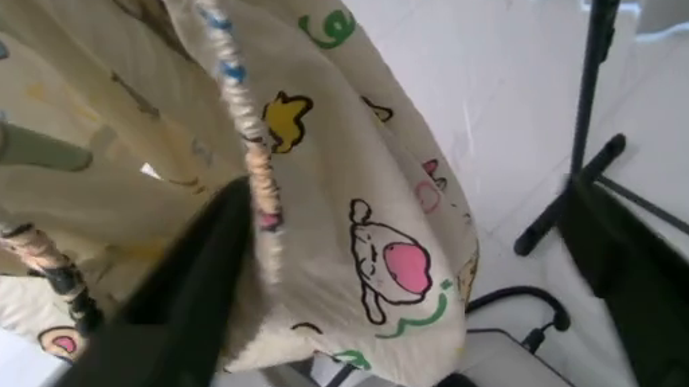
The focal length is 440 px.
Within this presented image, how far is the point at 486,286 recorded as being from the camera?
1.009 m

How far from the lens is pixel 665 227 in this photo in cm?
91.9

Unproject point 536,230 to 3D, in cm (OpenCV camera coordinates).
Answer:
(46.0, 8.8, 100.4)

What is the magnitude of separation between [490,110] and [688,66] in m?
0.530

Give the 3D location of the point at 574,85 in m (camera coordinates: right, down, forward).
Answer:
(0.652, -0.308, 1.183)

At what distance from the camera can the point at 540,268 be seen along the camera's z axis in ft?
3.236

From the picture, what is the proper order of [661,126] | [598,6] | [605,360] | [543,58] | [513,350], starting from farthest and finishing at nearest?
[543,58] → [661,126] → [605,360] → [513,350] → [598,6]

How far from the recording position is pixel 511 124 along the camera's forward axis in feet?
3.936

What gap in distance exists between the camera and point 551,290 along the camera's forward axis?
954mm

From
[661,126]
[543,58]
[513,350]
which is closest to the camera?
[513,350]

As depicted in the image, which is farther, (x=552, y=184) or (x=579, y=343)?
(x=552, y=184)

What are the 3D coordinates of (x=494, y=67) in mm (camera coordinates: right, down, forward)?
(465, -389, 1310)

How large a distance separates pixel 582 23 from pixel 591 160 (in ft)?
1.675

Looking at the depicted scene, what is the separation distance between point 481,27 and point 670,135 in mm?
665

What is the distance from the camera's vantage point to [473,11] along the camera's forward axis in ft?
4.758

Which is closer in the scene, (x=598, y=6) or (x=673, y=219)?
(x=598, y=6)

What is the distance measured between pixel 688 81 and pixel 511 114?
1.515ft

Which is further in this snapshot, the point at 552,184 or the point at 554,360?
the point at 552,184

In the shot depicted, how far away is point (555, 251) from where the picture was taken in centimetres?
98.9

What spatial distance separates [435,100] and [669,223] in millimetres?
709

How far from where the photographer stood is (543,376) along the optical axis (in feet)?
2.220

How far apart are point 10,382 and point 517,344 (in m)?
1.538

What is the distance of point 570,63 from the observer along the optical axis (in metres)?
1.222
